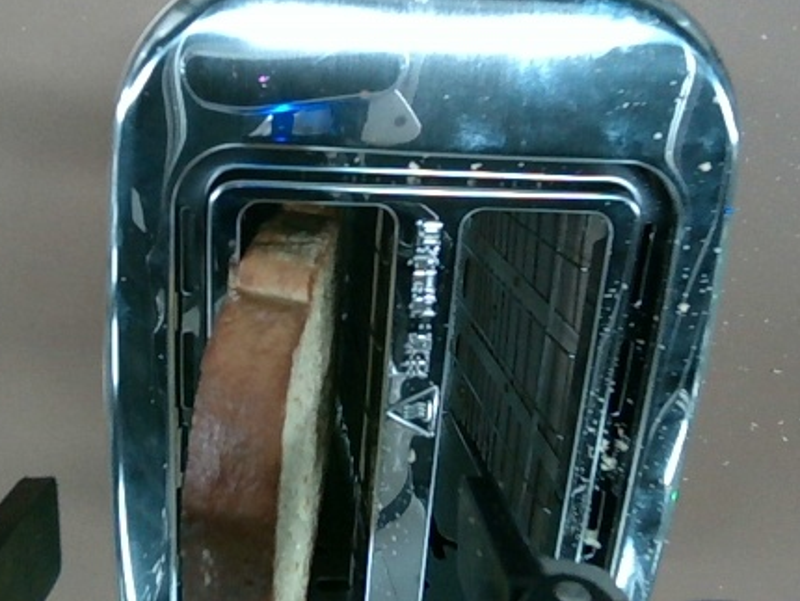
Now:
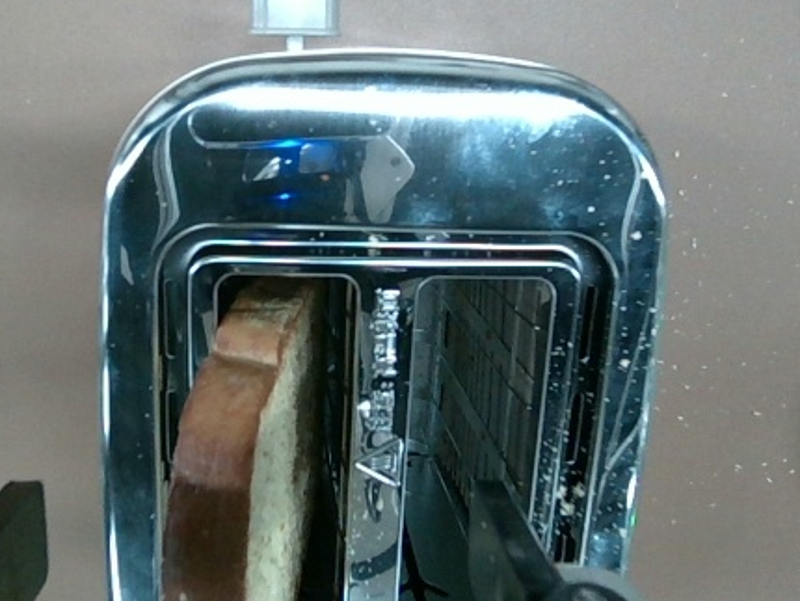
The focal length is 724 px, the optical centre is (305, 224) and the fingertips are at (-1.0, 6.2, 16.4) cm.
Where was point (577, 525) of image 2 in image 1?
[619, 481]
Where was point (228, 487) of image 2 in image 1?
[258, 433]
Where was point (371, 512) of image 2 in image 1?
[402, 464]
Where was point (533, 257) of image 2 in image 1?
[588, 189]
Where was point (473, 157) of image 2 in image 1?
[531, 74]
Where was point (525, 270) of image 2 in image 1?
[581, 203]
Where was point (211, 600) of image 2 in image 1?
[237, 557]
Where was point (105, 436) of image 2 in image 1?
[113, 382]
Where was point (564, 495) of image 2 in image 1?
[606, 449]
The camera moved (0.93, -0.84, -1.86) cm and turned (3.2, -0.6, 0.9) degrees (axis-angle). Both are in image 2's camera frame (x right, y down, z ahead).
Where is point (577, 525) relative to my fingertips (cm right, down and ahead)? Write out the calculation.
In image 1: (619, 481)
Lens distortion: small
Corrected for the turn = (619, 481) rotated by (-3.2, 0.6, -0.9) degrees = (639, 524)
Disparity in x = 639 - 577 = 62 px
Pixels from centre = 639 - 305 = 334 px
Depth = (focal length * move right - pixels from centre * move ahead) / disparity = (724 * 0.93 - 334 * (-1.86)) / 62 = (673.32 - (-621.24)) / 62 = 1294.56 / 62 = 20.9 cm
Right of the camera: about 7.9 cm
Down from the camera: about 8.8 cm
From the fingertips = (right, down, depth) - fingertips = (7.9, 8.8, 20.9) - (-1.0, 6.2, 16.4) = (8.9, 2.6, 4.5) cm
Is that point where the fingertips would close? no
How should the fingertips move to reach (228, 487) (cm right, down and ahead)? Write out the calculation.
In image 1: (258, 433)
Lens distortion: small
Corrected for the turn = (258, 433) rotated by (-3.2, 0.6, -0.9) degrees = (268, 478)
Disparity in x = 268 - 228 = 40 px
Pixels from centre = 268 - 305 = -37 px
Depth = (focal length * move right - pixels from centre * move ahead) / disparity = (724 * 0.93 - (-37) * (-1.86)) / 40 = (673.32 - 68.82) / 40 = 604.5 / 40 = 15.1 cm
Right of the camera = (x - centre x) * depth / focal length = (228 - 305) * 15.1 / 724 = -1.6 cm
Down from the camera = (y - centre y) * depth / focal length = (487 - 224) * 15.1 / 724 = 5.5 cm
From the fingertips = (right, down, depth) - fingertips = (-1.6, 5.5, 15.1) - (-1.0, 6.2, 16.4) = (-0.6, -0.7, -1.3) cm
Is that point where the fingertips would close? yes
